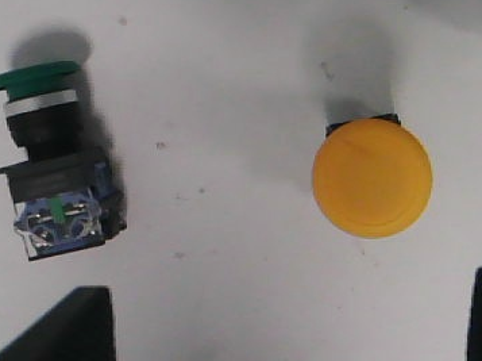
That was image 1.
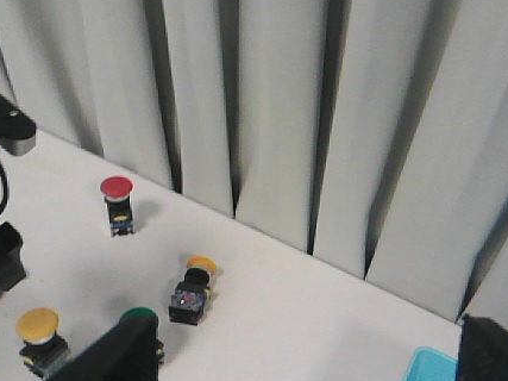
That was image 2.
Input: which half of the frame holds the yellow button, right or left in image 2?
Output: left
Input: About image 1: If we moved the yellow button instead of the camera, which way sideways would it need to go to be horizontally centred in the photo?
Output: left
